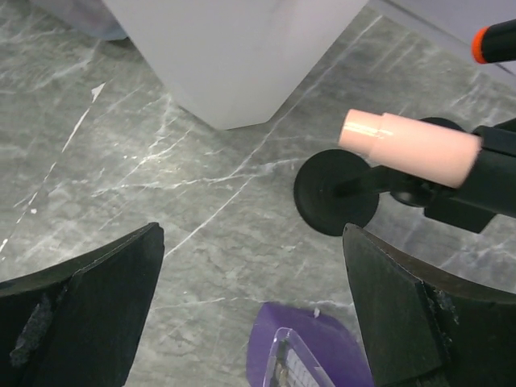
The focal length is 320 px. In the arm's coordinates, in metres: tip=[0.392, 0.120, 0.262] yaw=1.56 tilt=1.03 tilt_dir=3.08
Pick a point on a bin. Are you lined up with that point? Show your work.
Bin: at (235, 56)
Where the gripper would land if lowered straight down: (242, 236)
Offset right in the picture ≈ -0.011 m
Offset up in the picture ≈ 0.103 m
Picture right, in the arm's axes = (cos(yaw), sin(yaw)) = (cos(1.56), sin(1.56)) = (0.011, 1.000)
Picture up, in the arm's axes = (-sin(yaw), cos(yaw)) = (-1.000, 0.011)
Move = offset right * picture right + offset up * picture up = -0.011 * (0.011, 1.000) + 0.103 * (-1.000, 0.011) = (-0.103, -0.010) m
New position = tip + move = (0.392, 0.120) + (-0.103, -0.010) = (0.289, 0.110) m
Length of the move = sqrt((-0.103)^2 + (-0.010)^2) = 0.103 m
Lined up (within 0.02 m)? 0.103 >= 0.02, so no
